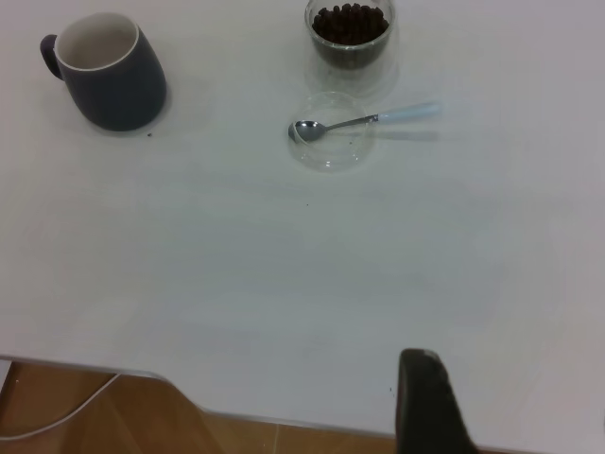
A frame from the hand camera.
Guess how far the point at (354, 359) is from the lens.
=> About 0.470 m
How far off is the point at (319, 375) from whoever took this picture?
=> About 0.467 m
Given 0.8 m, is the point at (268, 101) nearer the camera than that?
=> Yes
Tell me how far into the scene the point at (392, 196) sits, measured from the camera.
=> About 0.539 m
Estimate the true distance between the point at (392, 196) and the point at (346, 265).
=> About 0.084 m
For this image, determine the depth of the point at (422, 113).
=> About 0.581 m
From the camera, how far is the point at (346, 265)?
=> About 0.510 m
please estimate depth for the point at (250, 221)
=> About 0.538 m
